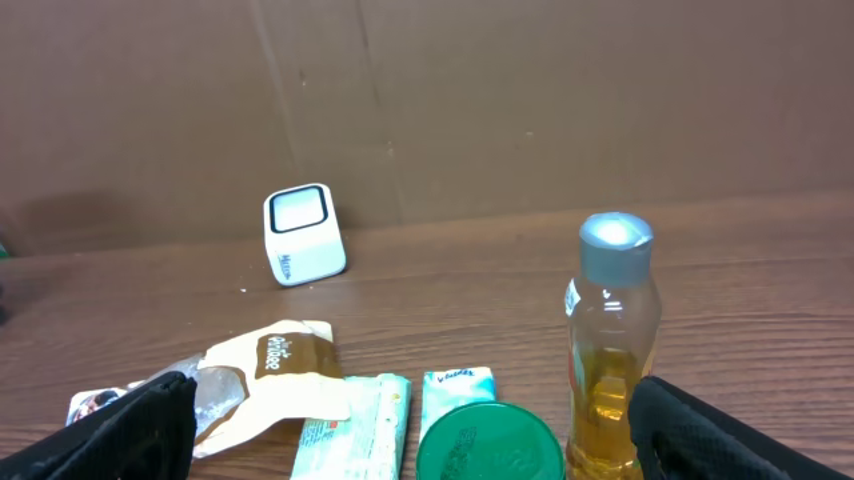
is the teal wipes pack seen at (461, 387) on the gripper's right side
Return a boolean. true
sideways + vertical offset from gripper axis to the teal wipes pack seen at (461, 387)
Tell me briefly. Shift 3cm right and 15cm down.
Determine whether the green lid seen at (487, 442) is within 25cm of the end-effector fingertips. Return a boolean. true
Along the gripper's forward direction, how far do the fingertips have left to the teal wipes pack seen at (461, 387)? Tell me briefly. 16cm more.
